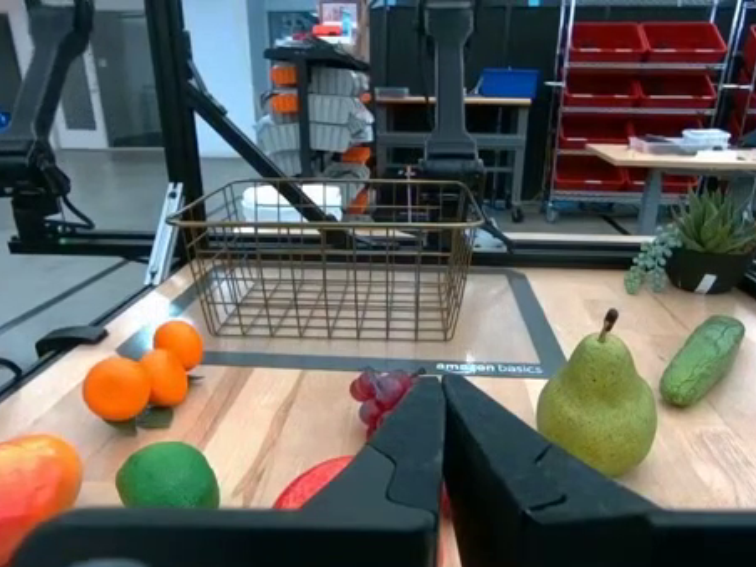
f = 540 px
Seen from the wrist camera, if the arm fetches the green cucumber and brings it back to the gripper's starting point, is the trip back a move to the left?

Yes

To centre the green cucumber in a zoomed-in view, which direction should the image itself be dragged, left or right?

Left

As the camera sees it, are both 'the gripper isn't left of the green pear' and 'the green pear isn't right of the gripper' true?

No

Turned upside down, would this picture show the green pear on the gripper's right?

No

